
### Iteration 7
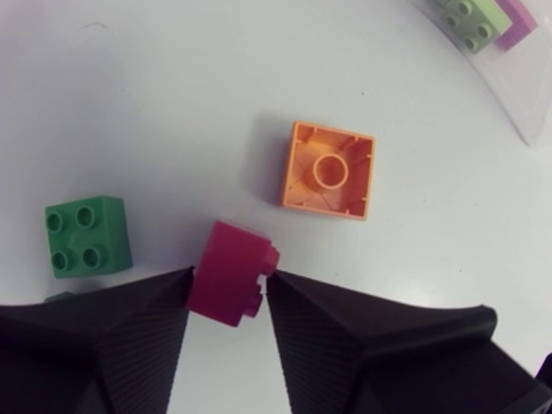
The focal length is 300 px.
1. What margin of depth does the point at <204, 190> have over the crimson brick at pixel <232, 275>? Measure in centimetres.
2.9 centimeters

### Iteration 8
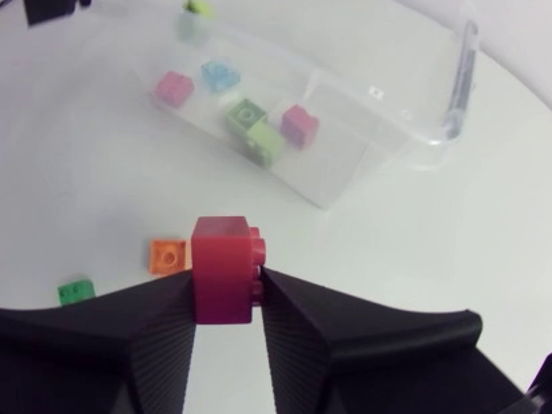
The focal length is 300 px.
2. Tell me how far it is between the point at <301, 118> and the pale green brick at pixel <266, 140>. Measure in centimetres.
6.4 centimeters

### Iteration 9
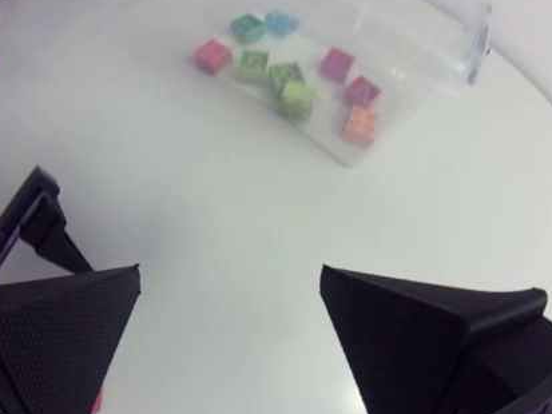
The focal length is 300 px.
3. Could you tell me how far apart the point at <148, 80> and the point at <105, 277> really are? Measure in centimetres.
31.3 centimeters
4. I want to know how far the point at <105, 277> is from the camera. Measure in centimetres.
6.9 centimeters
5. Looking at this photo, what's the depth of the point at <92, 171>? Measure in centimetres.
27.1 centimeters
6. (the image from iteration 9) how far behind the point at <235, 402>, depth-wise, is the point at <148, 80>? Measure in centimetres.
9.2 centimeters

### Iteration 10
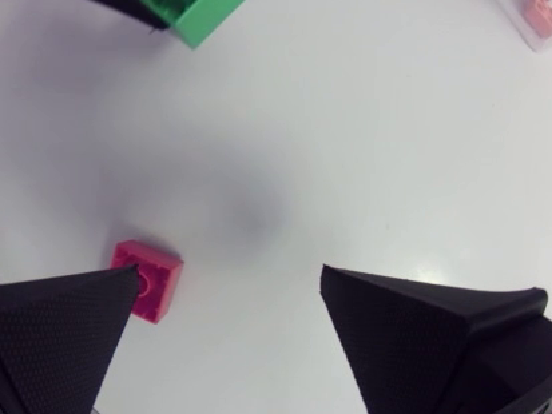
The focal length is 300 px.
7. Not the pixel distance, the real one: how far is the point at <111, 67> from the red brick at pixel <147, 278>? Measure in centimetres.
12.7 centimeters
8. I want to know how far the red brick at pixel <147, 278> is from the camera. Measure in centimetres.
13.4 centimeters
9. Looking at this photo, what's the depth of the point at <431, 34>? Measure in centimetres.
15.7 centimeters

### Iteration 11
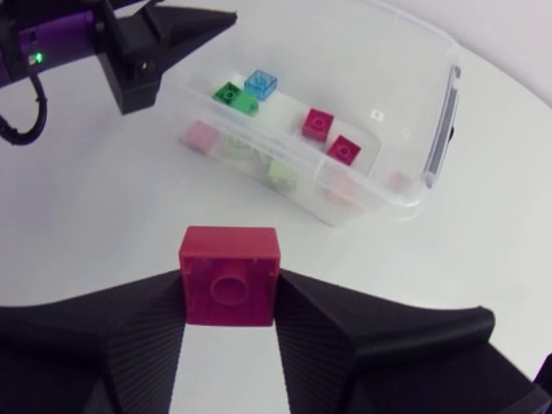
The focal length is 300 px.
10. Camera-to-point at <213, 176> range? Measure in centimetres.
36.3 centimeters
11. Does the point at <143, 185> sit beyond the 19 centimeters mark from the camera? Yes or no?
Yes
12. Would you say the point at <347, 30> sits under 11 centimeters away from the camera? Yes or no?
No
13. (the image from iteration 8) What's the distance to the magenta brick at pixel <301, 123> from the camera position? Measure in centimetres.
18.0 centimeters
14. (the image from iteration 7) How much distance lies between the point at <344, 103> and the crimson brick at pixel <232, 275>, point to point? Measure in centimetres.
9.1 centimeters
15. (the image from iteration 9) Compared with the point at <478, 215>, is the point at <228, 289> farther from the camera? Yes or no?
No
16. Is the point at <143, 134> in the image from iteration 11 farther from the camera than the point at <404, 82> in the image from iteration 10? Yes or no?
Yes
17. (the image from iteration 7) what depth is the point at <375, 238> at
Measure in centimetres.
13.0 centimeters
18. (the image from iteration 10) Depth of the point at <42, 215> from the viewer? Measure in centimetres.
15.1 centimeters
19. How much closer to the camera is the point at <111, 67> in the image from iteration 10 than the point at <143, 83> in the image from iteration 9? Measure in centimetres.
15.9 centimeters
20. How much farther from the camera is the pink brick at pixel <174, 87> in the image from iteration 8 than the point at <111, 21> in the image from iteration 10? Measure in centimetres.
9.0 centimeters
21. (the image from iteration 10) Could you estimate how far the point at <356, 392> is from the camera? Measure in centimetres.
15.8 centimeters
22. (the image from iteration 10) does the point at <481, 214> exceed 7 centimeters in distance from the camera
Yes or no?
Yes
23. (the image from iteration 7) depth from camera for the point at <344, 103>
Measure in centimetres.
13.2 centimeters
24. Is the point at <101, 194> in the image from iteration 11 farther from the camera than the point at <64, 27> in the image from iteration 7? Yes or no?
Yes
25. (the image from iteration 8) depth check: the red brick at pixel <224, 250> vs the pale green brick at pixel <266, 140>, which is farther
The pale green brick
